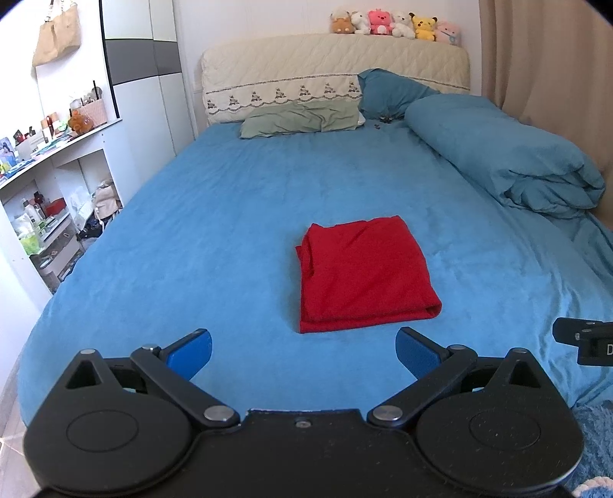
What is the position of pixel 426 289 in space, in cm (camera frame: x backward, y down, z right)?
(-41.7, 3.2, 18.9)

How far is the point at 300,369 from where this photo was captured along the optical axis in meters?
0.365

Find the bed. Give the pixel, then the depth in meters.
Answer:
[192, 230], 0.669 meters

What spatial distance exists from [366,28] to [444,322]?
6.096ft

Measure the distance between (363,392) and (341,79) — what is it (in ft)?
5.802

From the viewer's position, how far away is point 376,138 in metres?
1.178

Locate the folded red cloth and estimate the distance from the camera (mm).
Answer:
(364, 272), 473 mm

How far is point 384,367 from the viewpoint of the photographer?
1.160 ft

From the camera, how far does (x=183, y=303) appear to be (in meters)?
0.469

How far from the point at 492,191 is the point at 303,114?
102.9 centimetres

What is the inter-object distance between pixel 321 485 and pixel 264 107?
1.718 meters

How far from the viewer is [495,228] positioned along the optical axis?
1.874 feet

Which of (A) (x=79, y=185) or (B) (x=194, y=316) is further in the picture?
(A) (x=79, y=185)

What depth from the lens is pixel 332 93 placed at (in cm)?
153.4

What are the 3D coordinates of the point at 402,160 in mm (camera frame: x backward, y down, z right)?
(-947, -397, 355)

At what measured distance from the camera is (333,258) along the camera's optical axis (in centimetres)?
50.6

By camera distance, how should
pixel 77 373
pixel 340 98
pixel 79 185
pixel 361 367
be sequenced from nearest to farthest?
pixel 77 373 < pixel 361 367 < pixel 79 185 < pixel 340 98

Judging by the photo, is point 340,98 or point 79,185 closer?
point 79,185

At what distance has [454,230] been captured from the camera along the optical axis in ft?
1.918
